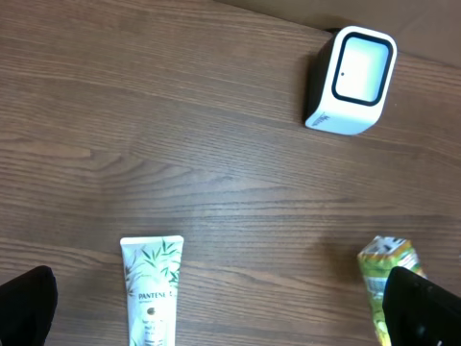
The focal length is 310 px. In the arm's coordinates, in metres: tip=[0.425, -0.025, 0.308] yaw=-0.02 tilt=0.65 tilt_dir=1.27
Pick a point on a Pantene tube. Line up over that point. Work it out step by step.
Pantene tube: at (152, 253)
Where the gripper would land: (163, 238)
Error right in the image ≈ -0.013 m
Error up in the image ≈ -0.018 m
Image right, in the arm's axes = (cos(yaw), sin(yaw)) = (cos(-0.02), sin(-0.02)) = (1.000, -0.020)
Image up, in the arm's axes = (-sin(yaw), cos(yaw)) = (0.020, 1.000)
Move = error right × image right + error up × image up = -0.013 × (1.000, -0.020) + (-0.018) × (0.020, 1.000) = (-0.013, -0.018) m
Target = tip + move = (0.425, -0.025) + (-0.013, -0.018) = (0.412, -0.043) m
Length of the move = √((-0.013)² + (-0.018)²) = 0.022 m
Lined up before moving (within 0.02 m)? 0.022 ≥ 0.02, so no
